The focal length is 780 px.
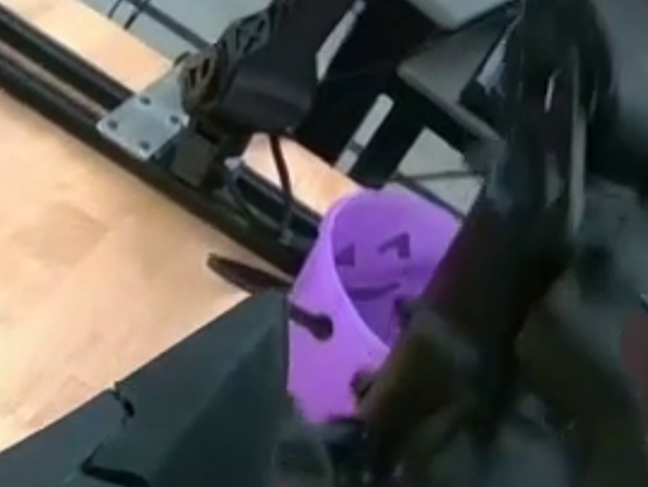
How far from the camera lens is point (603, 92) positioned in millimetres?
245

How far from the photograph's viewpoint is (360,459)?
1.011ft

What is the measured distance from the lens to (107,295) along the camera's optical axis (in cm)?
56.0

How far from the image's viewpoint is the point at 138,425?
70mm

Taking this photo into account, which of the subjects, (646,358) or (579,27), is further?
(579,27)

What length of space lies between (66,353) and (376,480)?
10.74 inches

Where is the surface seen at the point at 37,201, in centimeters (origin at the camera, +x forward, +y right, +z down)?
(58.9, -21.1, -3.2)

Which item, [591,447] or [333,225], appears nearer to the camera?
[591,447]

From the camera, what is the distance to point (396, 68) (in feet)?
3.040

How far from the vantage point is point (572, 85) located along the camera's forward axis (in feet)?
0.812

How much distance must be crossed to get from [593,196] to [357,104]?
780mm

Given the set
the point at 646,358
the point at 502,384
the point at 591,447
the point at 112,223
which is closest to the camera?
the point at 646,358

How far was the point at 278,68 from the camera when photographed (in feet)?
1.912

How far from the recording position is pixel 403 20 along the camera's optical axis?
92.1 centimetres

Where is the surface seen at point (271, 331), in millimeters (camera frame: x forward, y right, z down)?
(95, -6, 10)

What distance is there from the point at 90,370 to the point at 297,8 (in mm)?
278

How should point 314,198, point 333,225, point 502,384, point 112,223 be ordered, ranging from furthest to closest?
point 314,198, point 112,223, point 333,225, point 502,384

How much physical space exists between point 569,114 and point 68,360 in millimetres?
375

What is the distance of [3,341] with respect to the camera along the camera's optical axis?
49.8 cm

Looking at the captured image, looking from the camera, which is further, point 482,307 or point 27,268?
point 27,268

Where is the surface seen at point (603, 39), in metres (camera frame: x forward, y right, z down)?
(0.247, 0.092, -0.067)

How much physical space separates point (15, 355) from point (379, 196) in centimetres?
26.0

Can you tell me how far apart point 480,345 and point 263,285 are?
36.8cm
